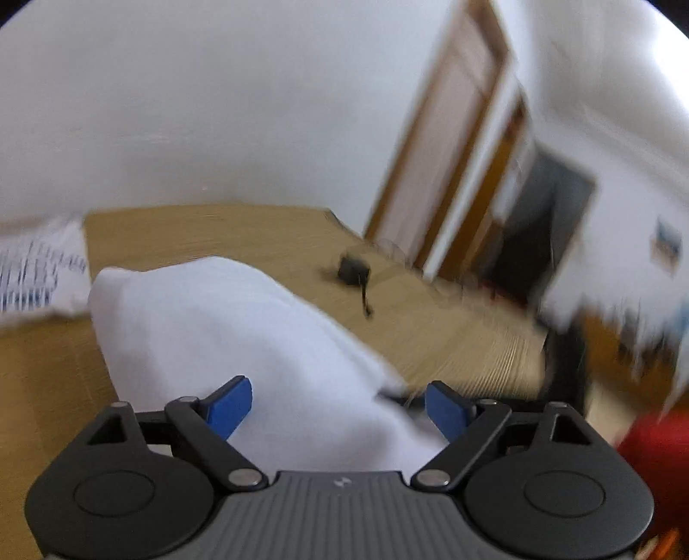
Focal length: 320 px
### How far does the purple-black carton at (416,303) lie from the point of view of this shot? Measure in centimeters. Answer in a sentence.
I can't answer that: there isn't a purple-black carton in the photo.

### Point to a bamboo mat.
(452,332)

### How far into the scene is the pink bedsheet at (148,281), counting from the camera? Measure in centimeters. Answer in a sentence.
There isn't a pink bedsheet in this view.

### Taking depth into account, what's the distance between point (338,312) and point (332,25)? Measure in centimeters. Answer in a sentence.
From point (338,312) to point (332,25) it is 71.1 centimetres.

